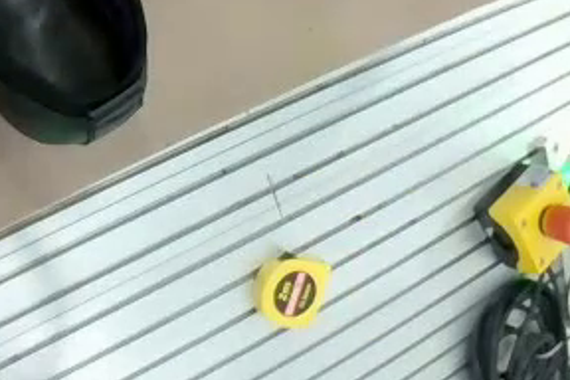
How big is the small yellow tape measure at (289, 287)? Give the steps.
Real size ≈ 5.7 cm
Edges: (279, 324), (298, 257)
Size in the image = √((298 - 279)² + (324 - 257)²) = 70 px
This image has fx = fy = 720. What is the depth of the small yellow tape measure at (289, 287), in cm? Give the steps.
Distance = focal length × real size / size in the image = 720 × 5.7 / 70 = 58.6 cm
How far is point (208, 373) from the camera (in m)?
0.599
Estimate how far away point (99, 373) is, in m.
0.561
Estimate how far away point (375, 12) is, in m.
0.459
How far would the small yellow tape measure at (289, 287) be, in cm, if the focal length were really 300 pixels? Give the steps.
Distance = focal length × real size / size in the image = 300 × 5.7 / 70 = 24.4 cm
